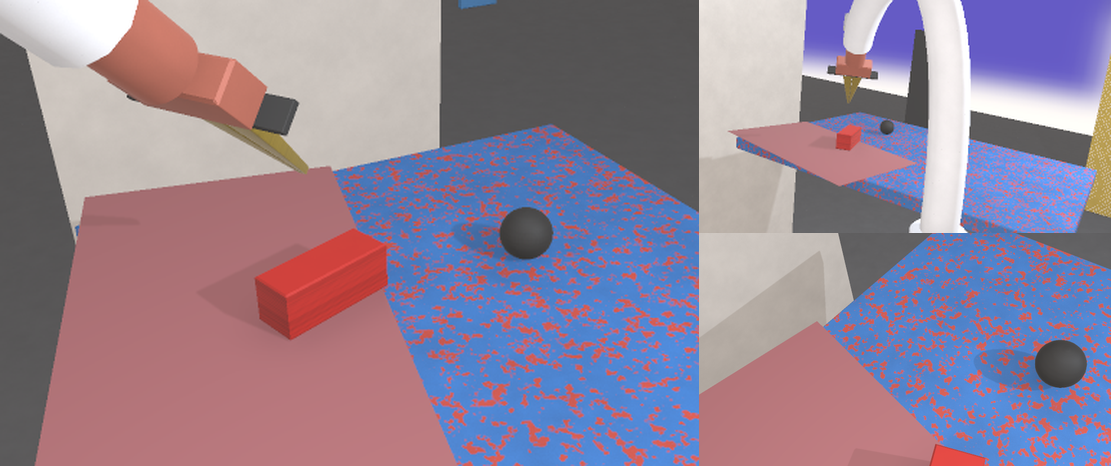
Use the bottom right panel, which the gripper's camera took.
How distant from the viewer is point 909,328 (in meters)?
0.384

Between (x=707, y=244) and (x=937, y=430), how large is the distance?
0.465 m

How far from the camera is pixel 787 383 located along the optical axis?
34.9 centimetres

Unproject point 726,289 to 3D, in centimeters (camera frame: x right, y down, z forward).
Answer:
(-30.1, -10.2, 61.3)

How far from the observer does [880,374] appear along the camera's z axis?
0.350 meters

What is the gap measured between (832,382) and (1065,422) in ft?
0.701

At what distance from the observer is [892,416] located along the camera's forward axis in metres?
0.322

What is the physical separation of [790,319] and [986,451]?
1.916 feet

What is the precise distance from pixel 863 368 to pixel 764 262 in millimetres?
400

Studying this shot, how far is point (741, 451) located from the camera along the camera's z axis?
12.18 inches

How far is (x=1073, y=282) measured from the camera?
41.2 cm

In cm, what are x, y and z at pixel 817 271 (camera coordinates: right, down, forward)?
(-18.4, -16.6, 76.6)

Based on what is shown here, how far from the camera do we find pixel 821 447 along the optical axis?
308mm

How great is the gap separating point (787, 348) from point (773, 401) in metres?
0.062

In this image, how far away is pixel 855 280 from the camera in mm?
1446

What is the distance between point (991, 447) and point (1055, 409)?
0.070 m

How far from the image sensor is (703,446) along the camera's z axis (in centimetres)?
31.4

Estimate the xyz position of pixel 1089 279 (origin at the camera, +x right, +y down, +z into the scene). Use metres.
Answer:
(0.212, -0.080, 0.414)
